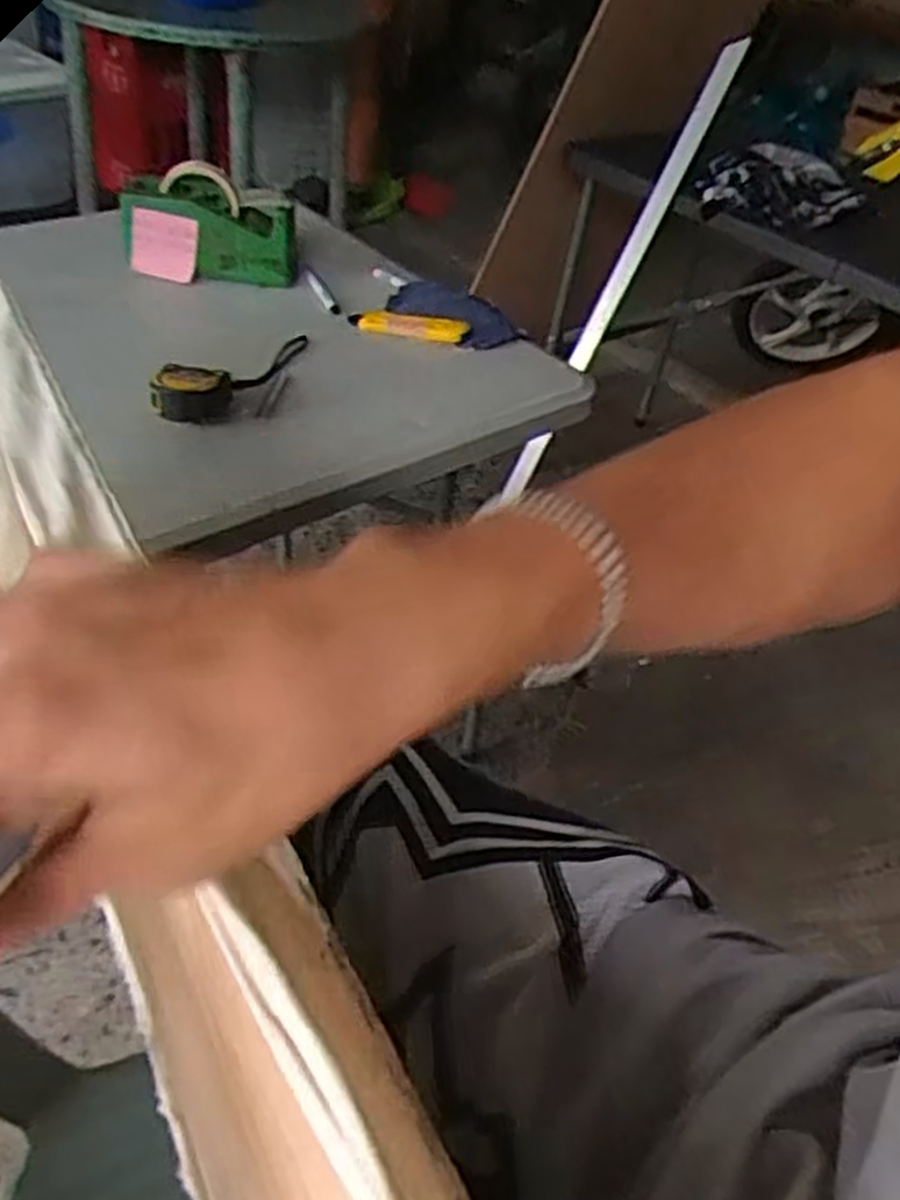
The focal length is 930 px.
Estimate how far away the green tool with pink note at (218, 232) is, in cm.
114.8
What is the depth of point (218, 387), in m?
0.945
